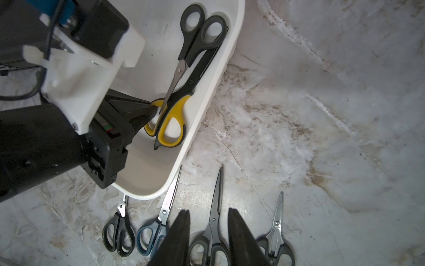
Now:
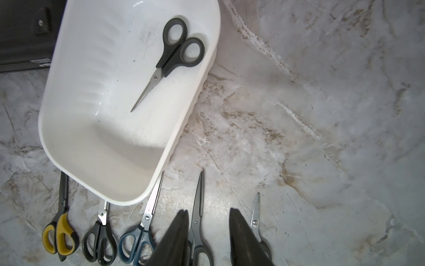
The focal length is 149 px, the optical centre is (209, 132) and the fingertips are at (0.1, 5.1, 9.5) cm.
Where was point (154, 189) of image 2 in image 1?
[172, 184]
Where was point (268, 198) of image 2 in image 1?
[293, 199]
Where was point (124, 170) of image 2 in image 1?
[142, 164]
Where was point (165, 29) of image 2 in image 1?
[183, 17]
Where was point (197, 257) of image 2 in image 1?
[215, 255]
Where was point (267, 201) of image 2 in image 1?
[291, 201]
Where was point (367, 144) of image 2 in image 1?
[414, 141]
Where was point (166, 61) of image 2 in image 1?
[188, 50]
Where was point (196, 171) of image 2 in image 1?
[215, 166]
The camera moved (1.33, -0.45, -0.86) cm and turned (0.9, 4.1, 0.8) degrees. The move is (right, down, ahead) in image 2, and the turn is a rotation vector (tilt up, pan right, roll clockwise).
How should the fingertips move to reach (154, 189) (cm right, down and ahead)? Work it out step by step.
Same point in image 1: (172, 184)
Lens distortion: small
With the camera's turn undone = (172, 184) rotated by (-0.9, -4.1, -0.8) degrees = (161, 188)
Parallax in x = 161 - 154 = 7 px, too small to triangulate
Estimated depth ~ 24.2 cm
Right of the camera ~ -8.9 cm
Down from the camera ~ 8.6 cm
From the fingertips = (right, down, depth) - fingertips = (-8.9, 8.6, 24.2) - (0.1, 5.1, 9.5) = (-9.0, 3.5, 14.7) cm
Between the fingers? no
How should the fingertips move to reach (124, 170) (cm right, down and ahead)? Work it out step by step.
Same point in image 1: (142, 164)
Lens distortion: small
With the camera's turn undone = (142, 164) rotated by (-0.9, -4.1, -0.8) degrees = (129, 169)
Parallax in x = 129 - 124 = 5 px, too small to triangulate
Estimated depth ~ 23.5 cm
Right of the camera ~ -13.4 cm
Down from the camera ~ 5.7 cm
From the fingertips = (right, down, depth) - fingertips = (-13.4, 5.7, 23.5) - (0.1, 5.1, 9.5) = (-13.5, 0.6, 14.0) cm
Between the fingers? no
